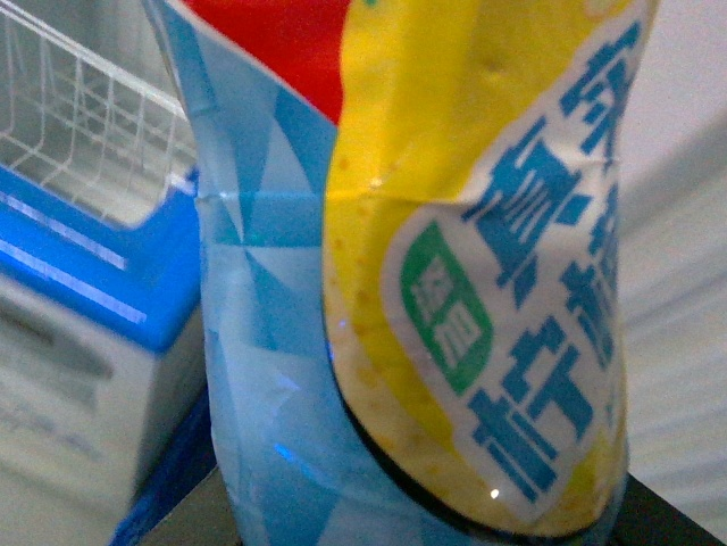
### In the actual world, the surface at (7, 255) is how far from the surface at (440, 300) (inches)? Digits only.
10.5

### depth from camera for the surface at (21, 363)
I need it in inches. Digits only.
12.1

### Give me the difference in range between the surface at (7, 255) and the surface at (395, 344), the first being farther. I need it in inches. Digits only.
7.0

